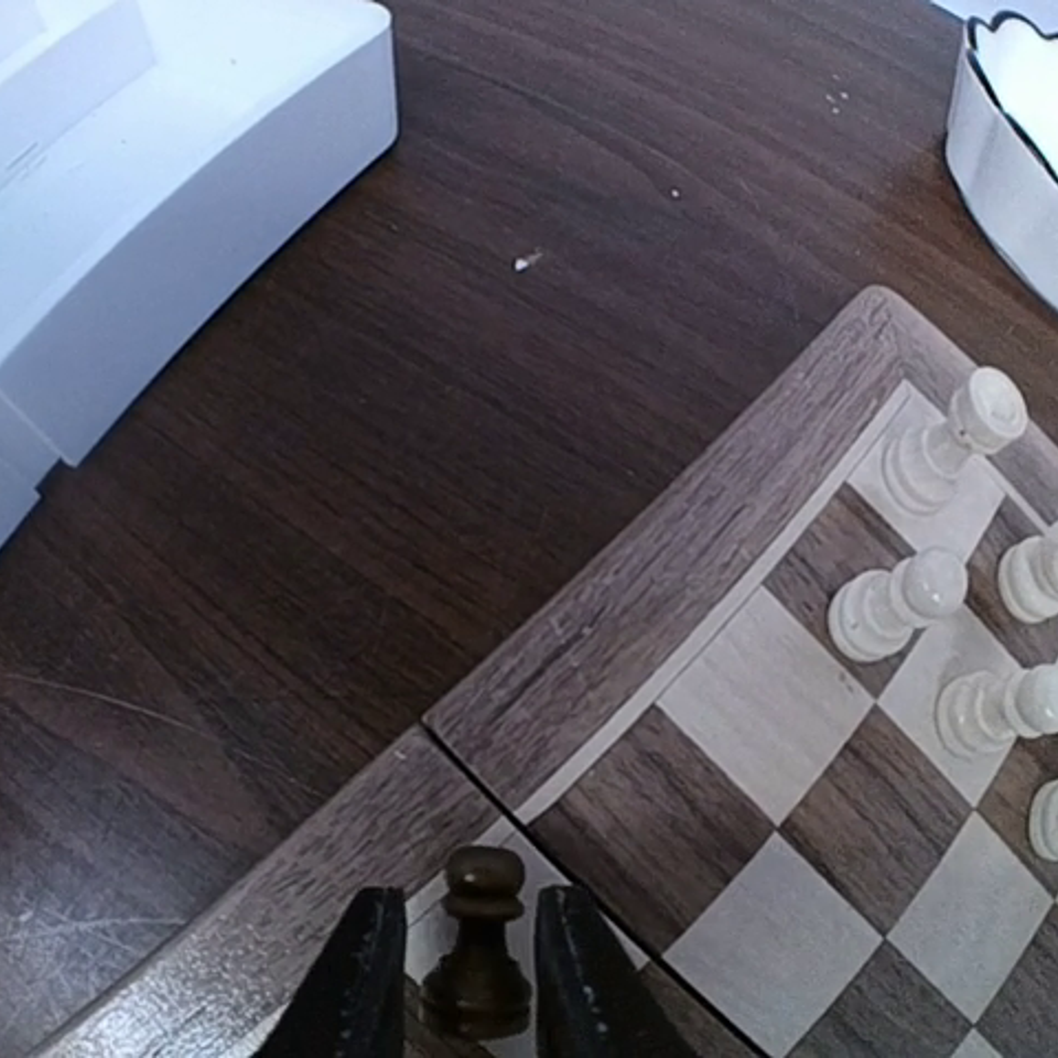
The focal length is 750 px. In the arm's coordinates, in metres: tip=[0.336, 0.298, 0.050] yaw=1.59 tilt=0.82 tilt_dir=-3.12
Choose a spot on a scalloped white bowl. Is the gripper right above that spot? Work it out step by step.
Scalloped white bowl: at (1048, 126)
Going straight down, the gripper lands at: (471, 921)
Error right in the picture ≈ 0.229 m
Error up in the picture ≈ 0.231 m
Picture right, in the arm's axes = (cos(yaw), sin(yaw)) = (cos(1.59), sin(1.59)) = (-0.019, 1.000)
Picture up, in the arm's axes = (-sin(yaw), cos(yaw)) = (-1.000, -0.019)
Move = error right * picture right + error up * picture up = 0.229 * (-0.019, 1.000) + 0.231 * (-1.000, -0.019) = (-0.235, 0.225) m
Goal = tip + move = (0.336, 0.298) + (-0.235, 0.225) = (0.101, 0.523) m
Length of the move = sqrt((-0.235)^2 + 0.225^2) = 0.325 m
Lined up (within 0.02 m)? 0.325 >= 0.02, so no
